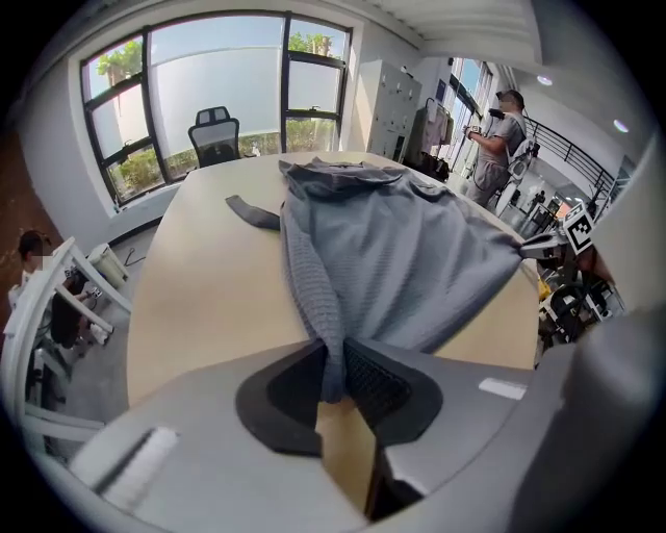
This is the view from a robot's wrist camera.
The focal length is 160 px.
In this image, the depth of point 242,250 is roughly 18.6 centimeters.
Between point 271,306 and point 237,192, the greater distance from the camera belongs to point 237,192.
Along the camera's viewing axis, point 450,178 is 321.2 centimeters out.
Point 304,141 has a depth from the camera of 205.3 centimeters.
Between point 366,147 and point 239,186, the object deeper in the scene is point 366,147.
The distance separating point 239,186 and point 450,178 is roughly 482.7 centimeters.
